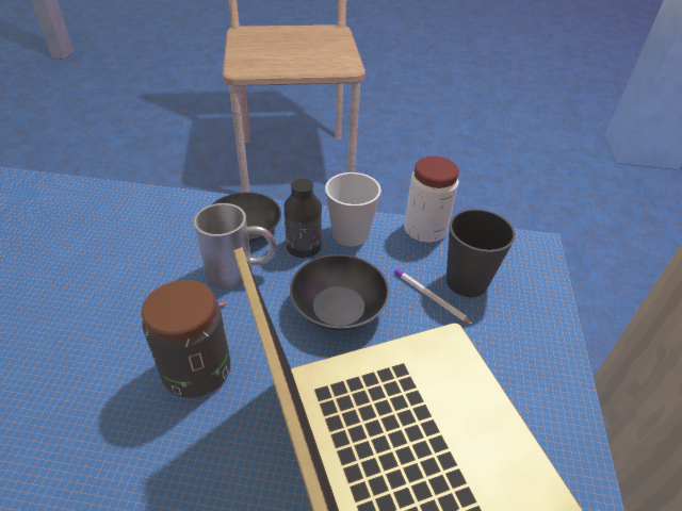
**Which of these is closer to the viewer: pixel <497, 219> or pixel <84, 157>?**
It's pixel <497, 219>.

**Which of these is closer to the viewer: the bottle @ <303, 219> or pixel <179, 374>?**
It's pixel <179, 374>.

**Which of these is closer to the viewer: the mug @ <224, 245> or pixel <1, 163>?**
It's the mug @ <224, 245>.

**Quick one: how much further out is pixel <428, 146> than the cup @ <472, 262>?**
Pixel <428, 146> sits 151.9 cm further back.

